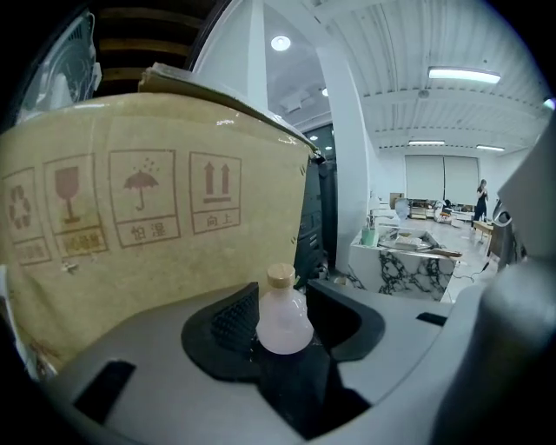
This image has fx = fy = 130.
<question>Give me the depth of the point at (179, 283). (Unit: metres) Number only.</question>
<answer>0.11</answer>
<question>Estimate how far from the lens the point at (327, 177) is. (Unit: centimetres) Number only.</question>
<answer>125</answer>
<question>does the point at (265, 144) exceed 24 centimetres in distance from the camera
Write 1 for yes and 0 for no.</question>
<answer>0</answer>
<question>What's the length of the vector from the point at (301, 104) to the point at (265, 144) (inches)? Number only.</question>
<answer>264</answer>
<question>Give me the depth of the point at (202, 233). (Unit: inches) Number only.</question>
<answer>5</answer>
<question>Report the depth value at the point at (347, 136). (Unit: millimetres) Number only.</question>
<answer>886</answer>
